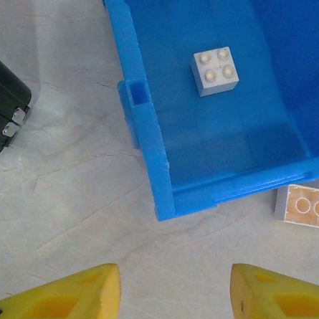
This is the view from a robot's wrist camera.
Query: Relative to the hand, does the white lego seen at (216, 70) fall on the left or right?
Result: right
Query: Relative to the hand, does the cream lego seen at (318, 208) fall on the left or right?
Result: right
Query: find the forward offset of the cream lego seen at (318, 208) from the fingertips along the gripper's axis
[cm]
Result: 12.8cm
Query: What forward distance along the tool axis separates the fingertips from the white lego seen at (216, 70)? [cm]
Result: 18.1cm
